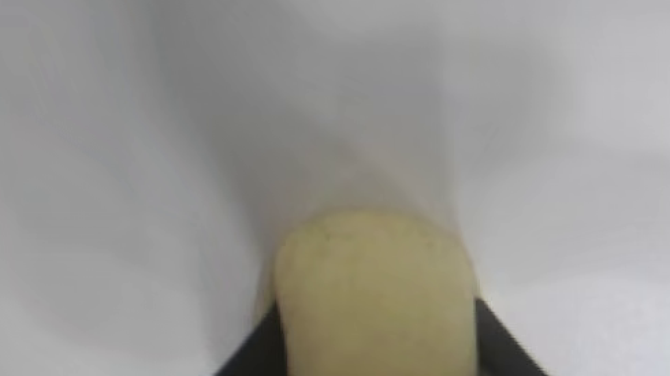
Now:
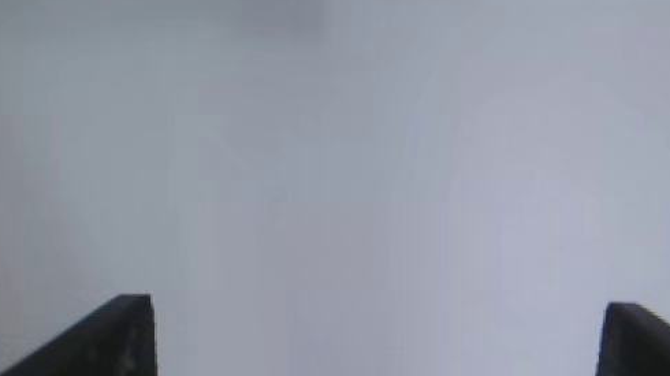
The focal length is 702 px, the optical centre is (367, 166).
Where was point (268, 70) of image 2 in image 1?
out of view
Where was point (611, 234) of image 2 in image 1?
out of view
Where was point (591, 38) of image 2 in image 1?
out of view
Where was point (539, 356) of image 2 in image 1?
out of view
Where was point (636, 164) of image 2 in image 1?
out of view
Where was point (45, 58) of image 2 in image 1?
out of view
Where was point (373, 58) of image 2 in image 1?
out of view
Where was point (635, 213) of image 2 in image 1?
out of view
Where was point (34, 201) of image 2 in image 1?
out of view
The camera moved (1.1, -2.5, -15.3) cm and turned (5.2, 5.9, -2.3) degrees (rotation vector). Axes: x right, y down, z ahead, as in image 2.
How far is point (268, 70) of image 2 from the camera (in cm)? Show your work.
In image 1: out of view, so can't triangulate
Depth: about 26.9 cm
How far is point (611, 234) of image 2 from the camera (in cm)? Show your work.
In image 1: out of view, so can't triangulate
Depth: about 29.0 cm
